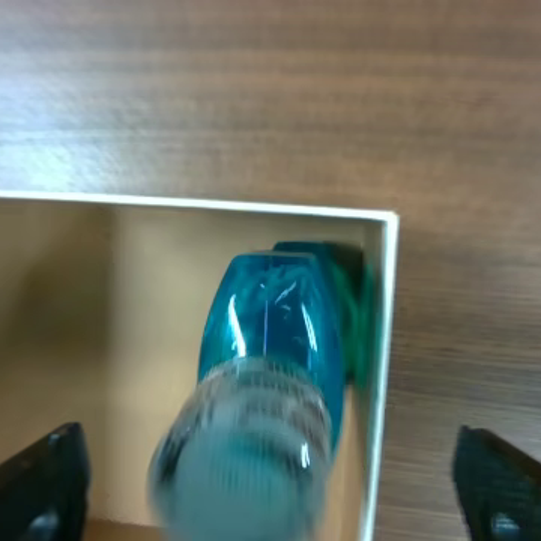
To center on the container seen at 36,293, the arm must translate left.
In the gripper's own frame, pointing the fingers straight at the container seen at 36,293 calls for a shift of 14 cm left and 5 cm down.
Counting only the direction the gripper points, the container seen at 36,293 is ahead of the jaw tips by 16 cm.
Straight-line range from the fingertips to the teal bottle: 2 cm.
